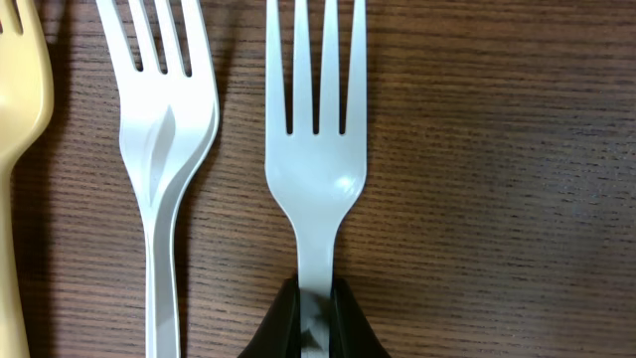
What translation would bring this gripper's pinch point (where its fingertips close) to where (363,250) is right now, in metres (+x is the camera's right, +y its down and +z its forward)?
(0.014, -0.013, 0.001)

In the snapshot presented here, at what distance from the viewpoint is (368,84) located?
8.7cm

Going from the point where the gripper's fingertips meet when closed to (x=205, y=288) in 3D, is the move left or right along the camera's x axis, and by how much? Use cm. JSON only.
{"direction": "left", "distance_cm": 3.4}

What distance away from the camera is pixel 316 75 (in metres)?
0.086

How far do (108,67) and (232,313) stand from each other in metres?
0.080

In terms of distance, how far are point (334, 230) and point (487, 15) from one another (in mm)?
70

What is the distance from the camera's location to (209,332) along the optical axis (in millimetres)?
103

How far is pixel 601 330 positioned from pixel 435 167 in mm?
77

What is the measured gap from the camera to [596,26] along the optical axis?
85mm

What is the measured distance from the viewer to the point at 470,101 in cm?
8.8

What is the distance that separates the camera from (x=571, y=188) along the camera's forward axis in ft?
0.305

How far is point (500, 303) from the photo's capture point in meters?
0.100

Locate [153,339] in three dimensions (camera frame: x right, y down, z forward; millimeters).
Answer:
(-52, 50, 100)

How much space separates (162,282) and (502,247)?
103 mm

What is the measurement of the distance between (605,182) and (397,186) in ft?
0.199

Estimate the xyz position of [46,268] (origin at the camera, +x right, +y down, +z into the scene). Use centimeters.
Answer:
(-8.5, 2.8, 9.9)

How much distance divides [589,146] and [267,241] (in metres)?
0.097

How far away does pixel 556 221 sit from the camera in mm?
95

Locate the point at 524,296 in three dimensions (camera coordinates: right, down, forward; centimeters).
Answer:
(6.4, 3.6, 9.9)

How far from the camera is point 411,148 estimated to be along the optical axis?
9.1 centimetres

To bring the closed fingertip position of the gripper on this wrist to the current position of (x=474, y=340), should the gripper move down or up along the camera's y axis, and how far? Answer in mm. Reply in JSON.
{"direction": "down", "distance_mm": 18}

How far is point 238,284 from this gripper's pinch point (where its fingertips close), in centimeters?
2.4
